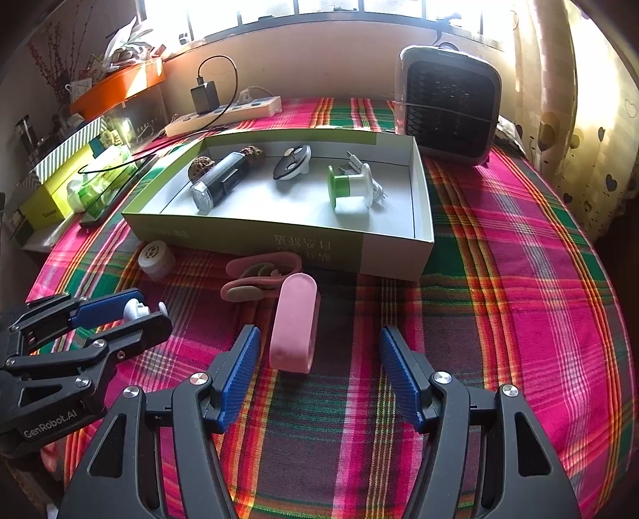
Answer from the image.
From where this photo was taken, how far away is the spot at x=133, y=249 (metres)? 0.184 m.
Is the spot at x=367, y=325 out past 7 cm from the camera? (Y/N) Y.
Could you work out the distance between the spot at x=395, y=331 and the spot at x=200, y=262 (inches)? 5.5 in.
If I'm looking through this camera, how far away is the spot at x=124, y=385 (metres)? 0.108 m.
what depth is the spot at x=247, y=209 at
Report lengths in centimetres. 19.8 cm.
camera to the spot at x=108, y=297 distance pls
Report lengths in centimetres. 11.8 cm.
